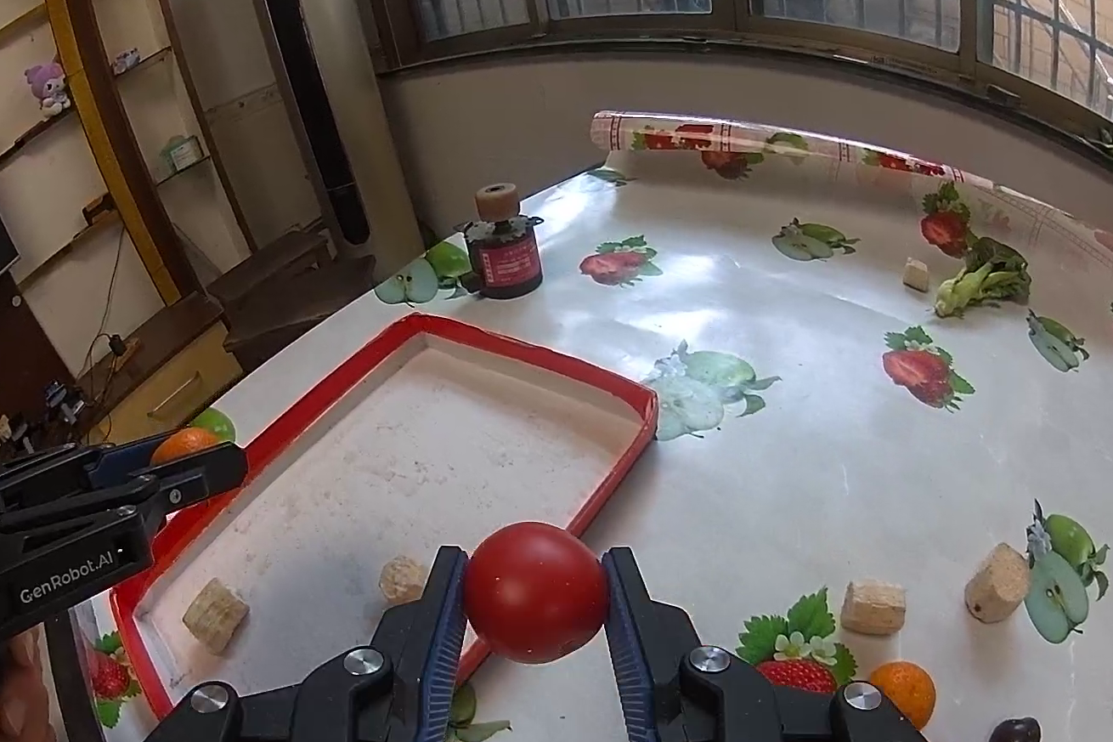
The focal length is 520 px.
If pixels are streamed from the bottom row upward, does the green vegetable located at x=963, y=292 arrive after the red tomato located at x=533, y=584? yes
Sorting objects by depth in ascending order, with depth measured from the camera, which comes last, the red tomato located at x=533, y=584 or the green vegetable located at x=963, y=292? the green vegetable
From the camera's view, would pushing the green vegetable located at x=963, y=292 on its right side make it slide toward the red tomato located at x=533, y=584? yes
Rebuilding this photo as paper cutout layers, should the green vegetable located at x=963, y=292 be placed behind the red tomato located at x=533, y=584? yes
Which side of the green vegetable located at x=963, y=292 is the red tomato located at x=533, y=584 not on, left or right? right
